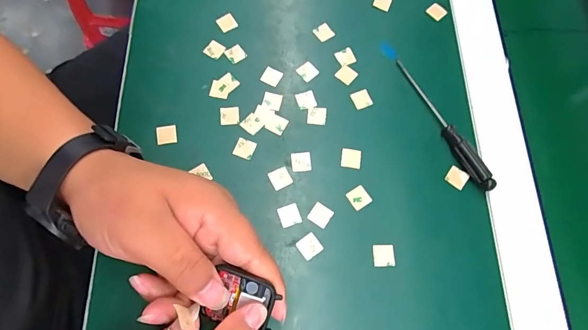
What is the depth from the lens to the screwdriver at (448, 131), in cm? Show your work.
Edges: (399, 60), (487, 191)
Physical size across the view ~ 13.1 cm
Size in the image = sqrt((487 - 399)**2 + (191 - 60)**2) = 158 px
Focal length ~ 380 px
Depth = focal length * physical size / size in the image = 380 * 13.1 / 158 = 31.5 cm
